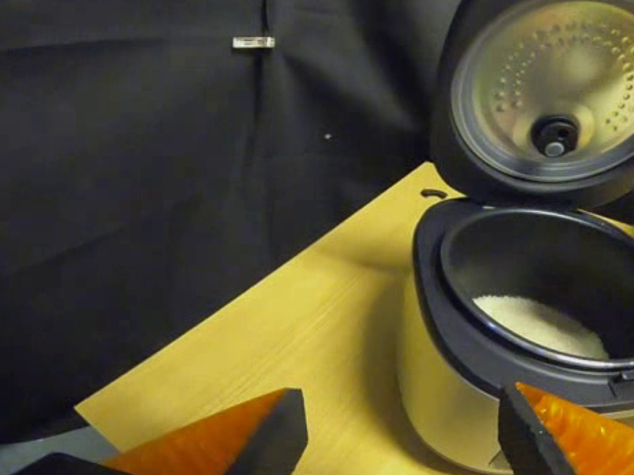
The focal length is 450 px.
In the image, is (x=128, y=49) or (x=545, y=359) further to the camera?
(x=128, y=49)

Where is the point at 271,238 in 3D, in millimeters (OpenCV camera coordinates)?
(-108, 5, 1038)

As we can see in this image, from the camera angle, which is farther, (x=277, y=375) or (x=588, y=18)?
(x=277, y=375)

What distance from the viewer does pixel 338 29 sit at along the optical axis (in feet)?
2.608

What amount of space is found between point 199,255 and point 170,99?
0.393 metres

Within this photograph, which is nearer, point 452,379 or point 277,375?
point 452,379

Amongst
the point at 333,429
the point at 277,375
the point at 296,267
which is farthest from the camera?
the point at 296,267

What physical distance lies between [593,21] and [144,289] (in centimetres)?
88.7

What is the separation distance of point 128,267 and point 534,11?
31.69 inches

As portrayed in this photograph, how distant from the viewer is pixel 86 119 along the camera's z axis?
61.4 centimetres

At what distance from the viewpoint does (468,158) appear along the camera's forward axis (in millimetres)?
338

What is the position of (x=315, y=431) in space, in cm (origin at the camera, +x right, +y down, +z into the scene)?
(-0.9, 18.3, 33.2)

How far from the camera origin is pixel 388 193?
0.726 metres

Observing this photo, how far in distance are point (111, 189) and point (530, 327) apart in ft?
2.245

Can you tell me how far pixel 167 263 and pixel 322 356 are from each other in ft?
1.899

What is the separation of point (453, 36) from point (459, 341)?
0.755ft

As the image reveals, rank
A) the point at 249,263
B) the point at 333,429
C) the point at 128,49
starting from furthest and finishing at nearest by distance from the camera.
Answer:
the point at 249,263 → the point at 128,49 → the point at 333,429

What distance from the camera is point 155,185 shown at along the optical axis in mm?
787

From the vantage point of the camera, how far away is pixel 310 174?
3.151 feet

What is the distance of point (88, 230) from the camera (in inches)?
27.51

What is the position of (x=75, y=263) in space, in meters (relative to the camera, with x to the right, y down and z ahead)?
(-0.433, 0.062, 0.695)

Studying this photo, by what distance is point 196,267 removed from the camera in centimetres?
96.2

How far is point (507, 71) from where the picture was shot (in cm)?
28.8
